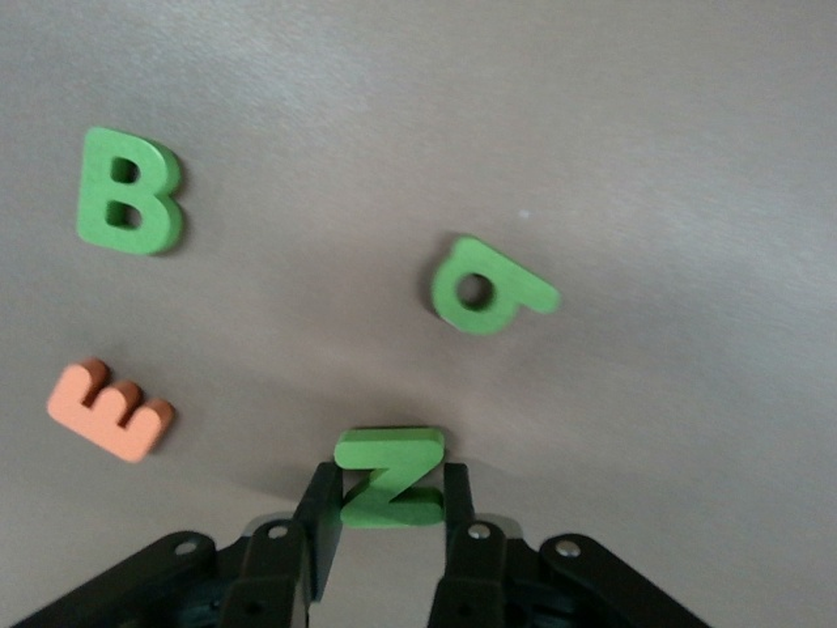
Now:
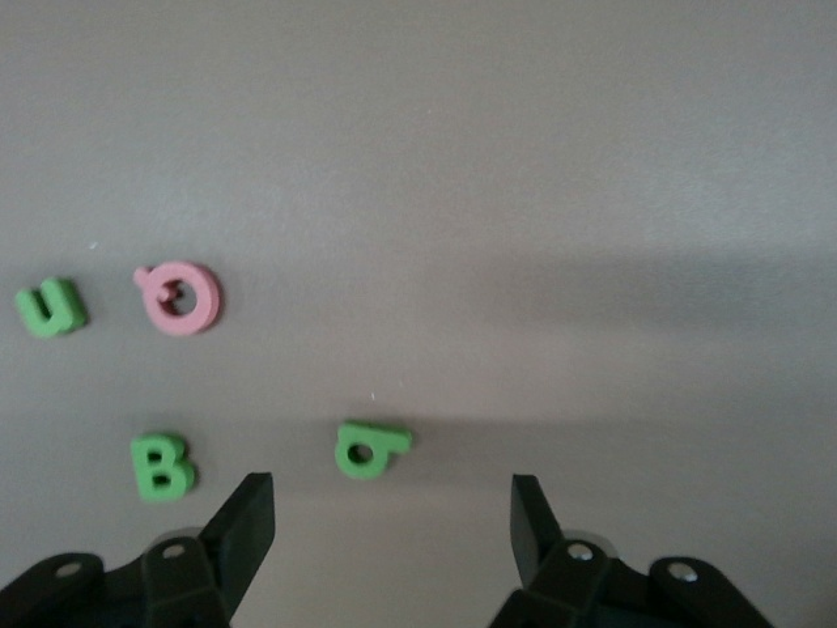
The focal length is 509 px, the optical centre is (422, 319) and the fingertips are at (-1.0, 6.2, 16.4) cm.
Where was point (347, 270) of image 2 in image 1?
out of view
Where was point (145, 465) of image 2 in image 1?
[103, 180]
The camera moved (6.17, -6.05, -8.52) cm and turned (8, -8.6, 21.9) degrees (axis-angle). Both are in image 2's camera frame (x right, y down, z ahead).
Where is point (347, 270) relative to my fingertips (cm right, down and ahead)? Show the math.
Match in image 1: out of view, so can't triangulate
Estimated depth ≈ 22.3 cm
Right of the camera = (x − centre x) × depth ÷ focal length = (347 − 422) × 22.3 ÷ 509 = -3.3 cm
Down from the camera = (y − centre y) × depth ÷ focal length = (270 − 319) × 22.3 ÷ 509 = -2.1 cm
Offset = (right, down, depth) − fingertips = (-3.3, -2.1, 22.3) − (-1.0, 6.2, 16.4) = (-2.3, -8.3, 5.9) cm
Between the fingers? no
